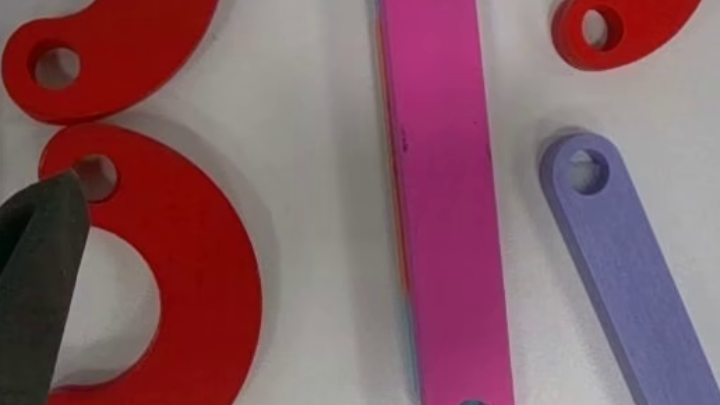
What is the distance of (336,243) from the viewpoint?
0.193 metres

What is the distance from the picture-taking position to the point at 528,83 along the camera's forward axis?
0.663 feet

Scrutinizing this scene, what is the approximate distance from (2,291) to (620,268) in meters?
0.144

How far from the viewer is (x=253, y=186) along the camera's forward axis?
189 mm

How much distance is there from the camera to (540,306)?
20.3 centimetres

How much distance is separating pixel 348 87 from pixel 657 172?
76 mm

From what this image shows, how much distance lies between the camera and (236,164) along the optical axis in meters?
0.188

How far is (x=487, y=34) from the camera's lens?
0.200 m

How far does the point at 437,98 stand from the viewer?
189mm

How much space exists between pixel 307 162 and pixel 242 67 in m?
0.024

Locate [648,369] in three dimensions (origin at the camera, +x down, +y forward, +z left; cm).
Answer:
(3.8, 20.1, -6.5)

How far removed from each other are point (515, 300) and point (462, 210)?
0.027 metres

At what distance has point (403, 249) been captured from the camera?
0.191 m

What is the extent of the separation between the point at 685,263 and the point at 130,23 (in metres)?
0.136

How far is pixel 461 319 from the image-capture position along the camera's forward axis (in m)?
0.190

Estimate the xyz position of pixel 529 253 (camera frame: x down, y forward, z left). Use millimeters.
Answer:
(12, 203, -38)

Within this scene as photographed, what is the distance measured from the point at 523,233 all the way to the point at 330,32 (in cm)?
6.2

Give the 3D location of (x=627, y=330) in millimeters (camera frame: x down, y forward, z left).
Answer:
(29, 200, -60)
